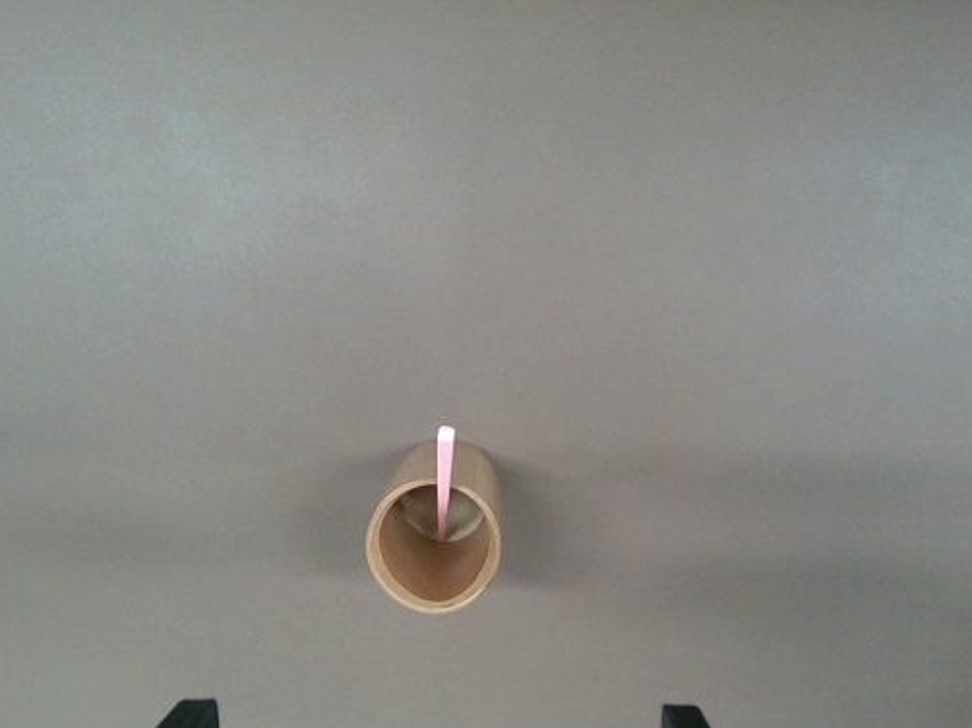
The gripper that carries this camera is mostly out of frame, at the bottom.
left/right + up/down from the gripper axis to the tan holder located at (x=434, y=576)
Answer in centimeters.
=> Left by 2.7 centimeters / down by 6.1 centimeters.
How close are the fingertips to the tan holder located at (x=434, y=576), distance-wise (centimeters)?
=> Roughly 32.8 centimeters.
